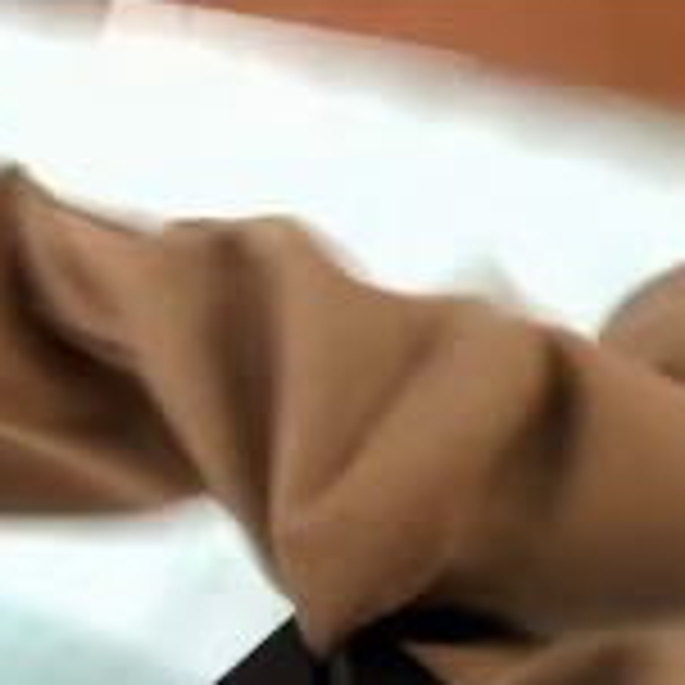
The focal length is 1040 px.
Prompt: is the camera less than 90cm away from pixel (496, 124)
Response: yes

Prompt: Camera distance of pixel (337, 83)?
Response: Somewhere near 69.9cm.

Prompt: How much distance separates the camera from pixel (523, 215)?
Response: Roughly 62.2cm from the viewpoint.

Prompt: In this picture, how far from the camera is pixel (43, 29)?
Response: Close to 81.6cm.

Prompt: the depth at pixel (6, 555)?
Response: Roughly 66.8cm from the viewpoint.

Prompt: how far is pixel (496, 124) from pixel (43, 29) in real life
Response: approx 38.1cm

